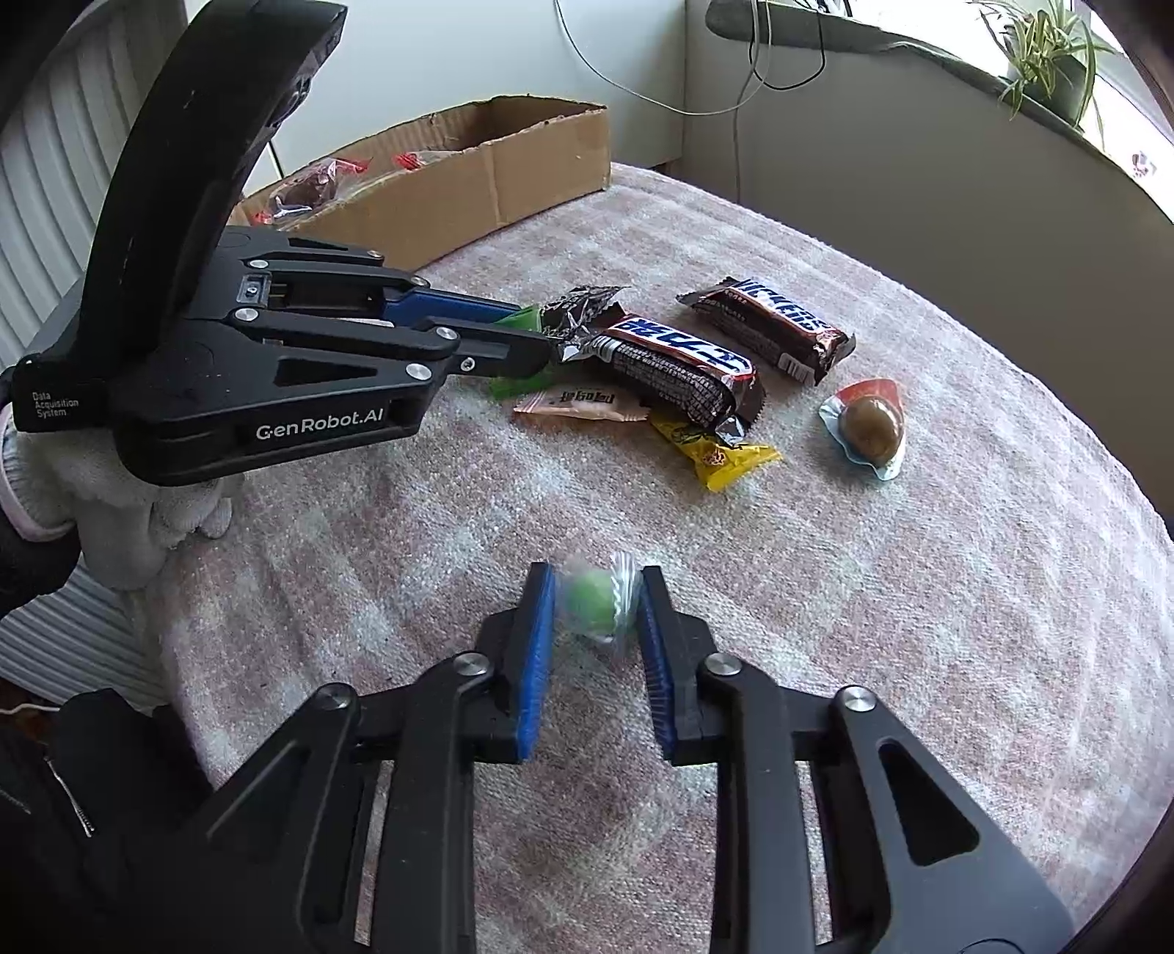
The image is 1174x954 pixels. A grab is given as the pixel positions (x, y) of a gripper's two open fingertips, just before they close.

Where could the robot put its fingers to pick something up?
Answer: [[839, 489], [894, 366]]

